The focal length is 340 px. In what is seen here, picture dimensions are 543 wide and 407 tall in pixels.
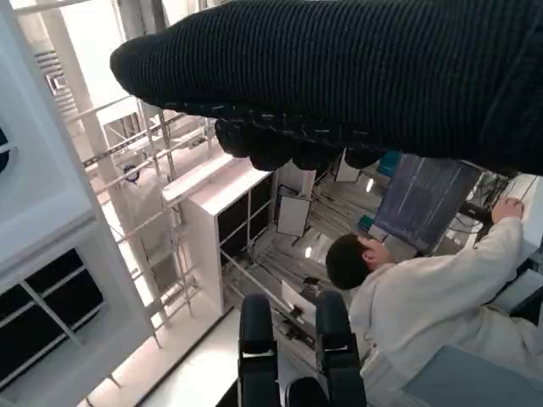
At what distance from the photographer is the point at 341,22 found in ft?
0.204

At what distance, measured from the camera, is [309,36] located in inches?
2.53

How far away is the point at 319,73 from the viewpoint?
0.065 meters

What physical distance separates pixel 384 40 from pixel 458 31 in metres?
0.011

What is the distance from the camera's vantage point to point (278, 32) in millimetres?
66

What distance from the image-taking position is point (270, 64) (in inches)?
2.69

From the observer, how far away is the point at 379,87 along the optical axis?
0.203 ft

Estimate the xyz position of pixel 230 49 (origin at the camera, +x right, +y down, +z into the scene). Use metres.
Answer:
(-0.009, -0.032, 0.072)

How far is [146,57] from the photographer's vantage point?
83 mm

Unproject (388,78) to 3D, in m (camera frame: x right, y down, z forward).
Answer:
(0.021, -0.022, 0.061)

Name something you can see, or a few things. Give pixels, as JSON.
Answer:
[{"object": "person", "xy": [416, 297]}]

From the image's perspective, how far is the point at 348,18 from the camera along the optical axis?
6.2 cm
